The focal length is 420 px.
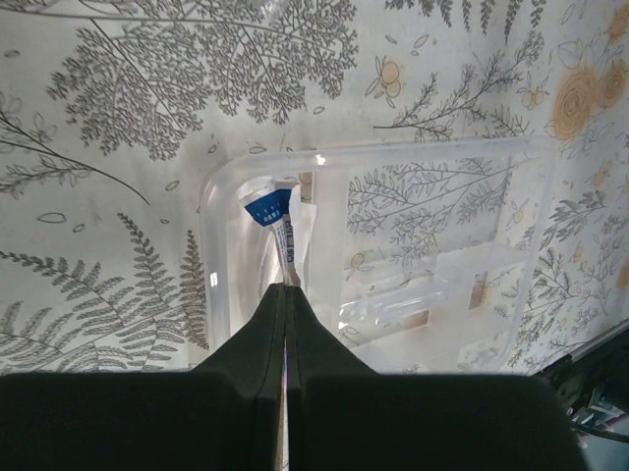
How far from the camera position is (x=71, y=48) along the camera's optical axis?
0.132 m

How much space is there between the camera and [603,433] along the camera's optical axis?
18.43 inches

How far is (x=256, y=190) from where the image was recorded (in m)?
0.182

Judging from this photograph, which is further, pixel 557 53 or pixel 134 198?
pixel 557 53

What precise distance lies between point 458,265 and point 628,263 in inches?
9.46

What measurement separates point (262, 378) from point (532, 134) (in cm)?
25.6

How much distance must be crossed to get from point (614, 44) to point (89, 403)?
1.146 feet

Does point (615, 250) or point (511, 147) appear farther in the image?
point (615, 250)

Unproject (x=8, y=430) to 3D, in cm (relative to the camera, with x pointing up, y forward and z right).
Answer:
(-1.4, 2.9, -2.2)

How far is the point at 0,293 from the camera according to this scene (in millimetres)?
144

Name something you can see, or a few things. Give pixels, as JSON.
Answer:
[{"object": "white-and-blue sachet", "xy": [281, 224]}]

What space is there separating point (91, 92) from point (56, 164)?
0.090 ft

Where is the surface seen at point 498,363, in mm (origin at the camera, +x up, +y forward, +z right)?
(-103, 344, 148)

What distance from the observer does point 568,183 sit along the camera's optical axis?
30.5cm

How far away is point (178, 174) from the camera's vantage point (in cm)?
16.3

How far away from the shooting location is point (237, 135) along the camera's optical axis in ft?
0.558

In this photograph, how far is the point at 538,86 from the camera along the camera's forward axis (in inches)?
10.01

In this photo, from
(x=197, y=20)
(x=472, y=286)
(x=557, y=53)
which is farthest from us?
(x=472, y=286)
